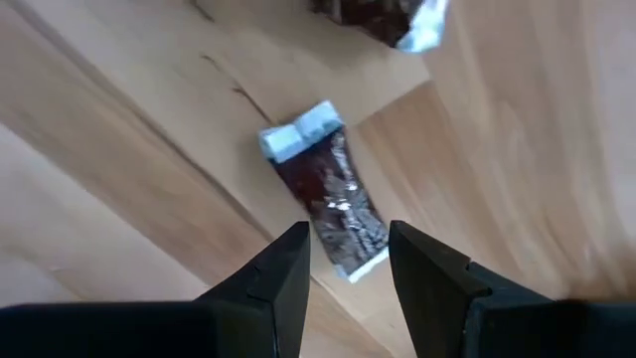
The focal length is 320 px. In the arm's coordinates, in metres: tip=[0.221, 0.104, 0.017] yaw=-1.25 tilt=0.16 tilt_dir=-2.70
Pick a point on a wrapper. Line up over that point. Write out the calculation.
Wrapper: pixel (303, 145)
Spot straight below the gripper: (349, 200)
Offset right in the picture ≈ -0.016 m
Offset up in the picture ≈ 0.023 m
Picture right, in the arm's axes = (cos(yaw), sin(yaw)) = (cos(-1.25), sin(-1.25)) = (0.315, -0.949)
Picture up, in the arm's axes = (-sin(yaw), cos(yaw)) = (0.949, 0.315)
Move = offset right × picture right + offset up × picture up = -0.016 × (0.315, -0.949) + 0.023 × (0.949, 0.315) = (0.017, 0.022) m
New position = tip + move = (0.221, 0.104) + (0.017, 0.022) = (0.238, 0.126) m
Length of the move = √(0.017² + 0.022²) = 0.028 m
Lined up before the move (within 0.02 m)? 0.028 ≥ 0.02, so no
